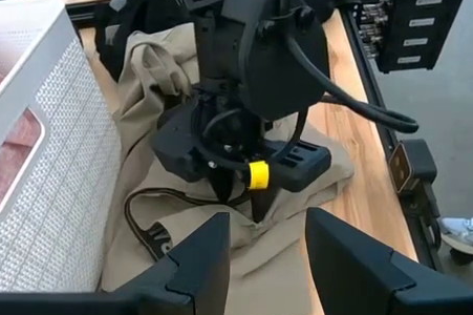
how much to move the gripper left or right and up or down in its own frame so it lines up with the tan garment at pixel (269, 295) 22mm to the right, then 174mm down
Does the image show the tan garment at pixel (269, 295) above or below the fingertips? below
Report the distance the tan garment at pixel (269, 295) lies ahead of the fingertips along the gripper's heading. 173mm
